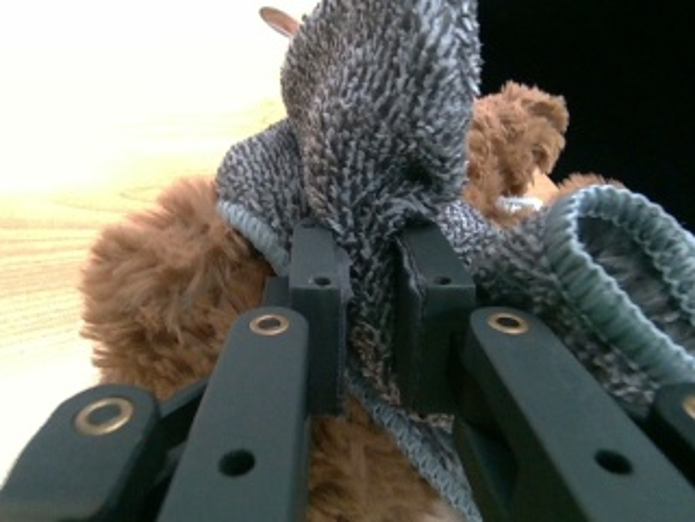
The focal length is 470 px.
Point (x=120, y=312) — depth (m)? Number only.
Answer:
0.120
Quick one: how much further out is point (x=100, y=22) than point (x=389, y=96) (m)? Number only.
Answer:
0.197
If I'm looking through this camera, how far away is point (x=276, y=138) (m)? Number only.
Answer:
0.123
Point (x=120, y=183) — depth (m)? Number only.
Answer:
0.231
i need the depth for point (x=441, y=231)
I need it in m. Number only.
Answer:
0.104
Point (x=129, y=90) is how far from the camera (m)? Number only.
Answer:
0.274
